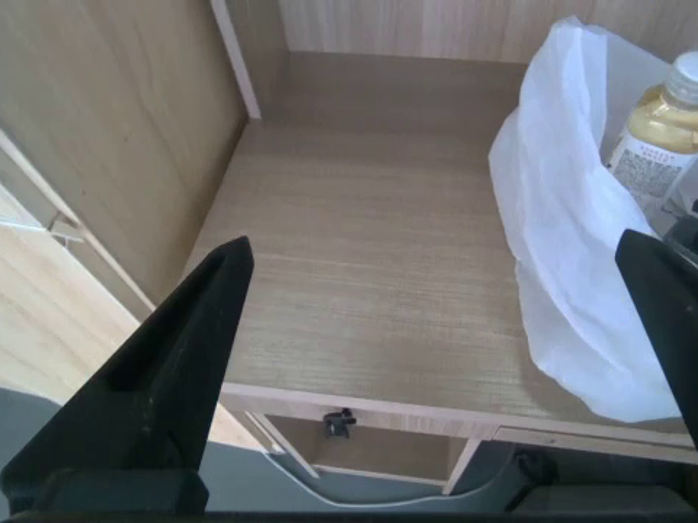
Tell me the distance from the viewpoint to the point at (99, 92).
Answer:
The point at (99, 92) sits about 389 millimeters away.
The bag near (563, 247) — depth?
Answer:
Its depth is about 359 millimeters.
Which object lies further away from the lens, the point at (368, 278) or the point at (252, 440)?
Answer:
It would be the point at (252, 440).
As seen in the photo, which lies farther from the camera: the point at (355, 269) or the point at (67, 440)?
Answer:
The point at (355, 269) is the farther one.
